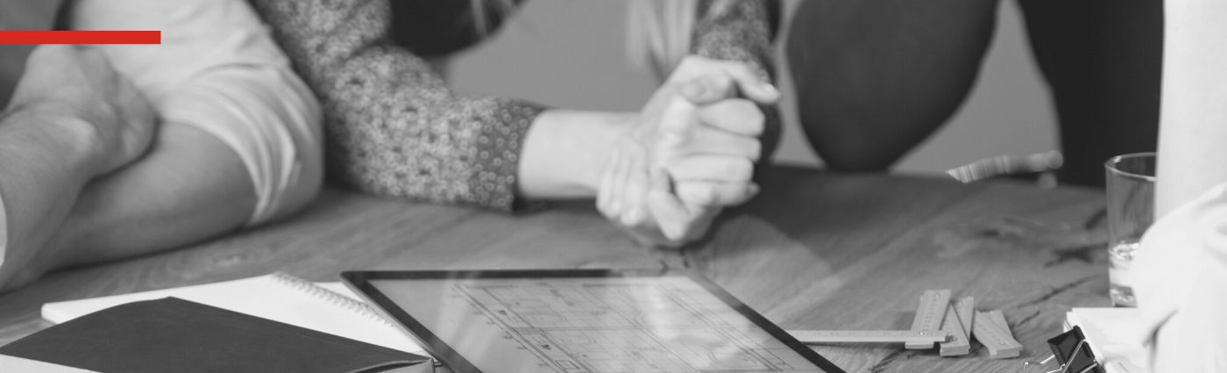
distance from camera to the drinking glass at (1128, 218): 130 centimetres
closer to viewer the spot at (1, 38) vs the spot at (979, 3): the spot at (1, 38)
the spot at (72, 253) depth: 141 centimetres
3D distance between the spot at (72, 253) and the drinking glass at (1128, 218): 80 centimetres
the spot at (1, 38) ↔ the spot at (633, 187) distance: 53 centimetres
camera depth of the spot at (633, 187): 150 centimetres
